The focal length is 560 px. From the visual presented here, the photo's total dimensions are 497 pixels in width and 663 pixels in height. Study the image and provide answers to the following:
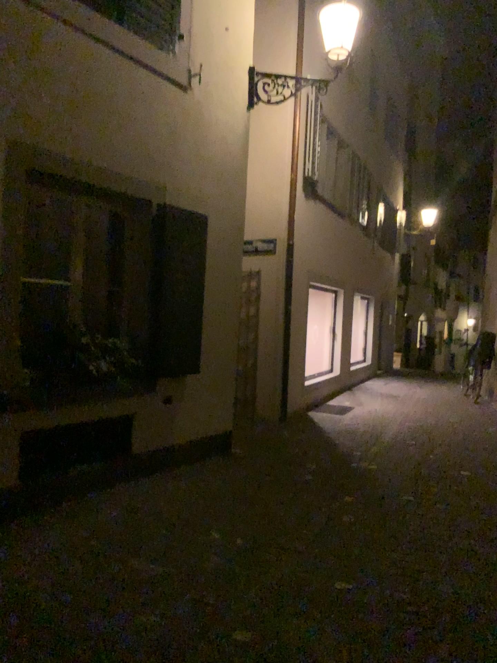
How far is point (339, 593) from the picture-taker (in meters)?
3.16

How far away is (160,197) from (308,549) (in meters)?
3.12

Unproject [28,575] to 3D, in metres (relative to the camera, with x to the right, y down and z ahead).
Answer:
(-1.21, 1.39, 3.07)

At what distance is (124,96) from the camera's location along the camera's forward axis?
4.48 meters

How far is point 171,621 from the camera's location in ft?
9.21

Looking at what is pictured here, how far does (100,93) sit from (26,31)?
0.70 metres

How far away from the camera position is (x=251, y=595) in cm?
311

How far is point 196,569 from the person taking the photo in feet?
10.9

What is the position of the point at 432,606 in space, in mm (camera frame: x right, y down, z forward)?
(1016, 1549, 3053)

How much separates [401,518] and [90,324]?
2.80 metres

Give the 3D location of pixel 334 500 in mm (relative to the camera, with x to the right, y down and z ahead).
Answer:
(715, 1451, 4590)

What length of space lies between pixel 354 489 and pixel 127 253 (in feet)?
9.32

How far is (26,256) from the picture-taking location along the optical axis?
3.84 meters

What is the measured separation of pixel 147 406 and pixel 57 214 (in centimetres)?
181

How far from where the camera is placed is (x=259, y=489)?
4.73m

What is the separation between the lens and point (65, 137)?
13.2 ft

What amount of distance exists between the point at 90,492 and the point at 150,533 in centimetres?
83

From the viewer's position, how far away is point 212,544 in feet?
12.1
